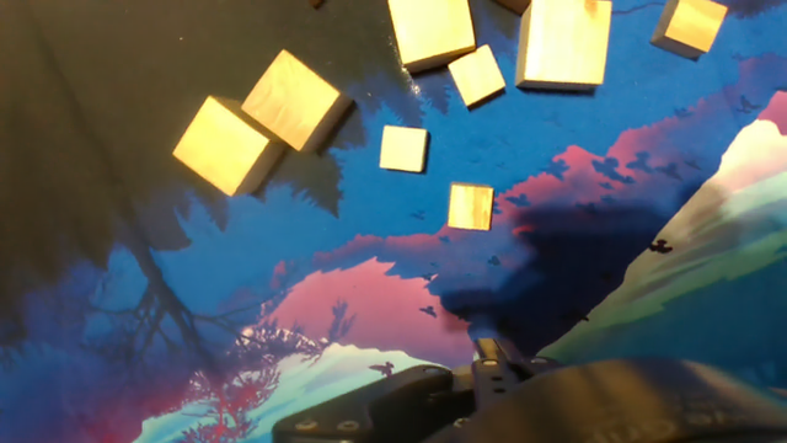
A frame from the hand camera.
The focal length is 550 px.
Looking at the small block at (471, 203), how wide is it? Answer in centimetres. roughly 3.0 centimetres
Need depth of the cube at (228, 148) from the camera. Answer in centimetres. Maybe 37.9 centimetres.
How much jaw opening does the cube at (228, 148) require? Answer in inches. Just about 2.4 inches.
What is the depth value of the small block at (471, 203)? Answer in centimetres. The small block at (471, 203) sits about 38.9 centimetres away.
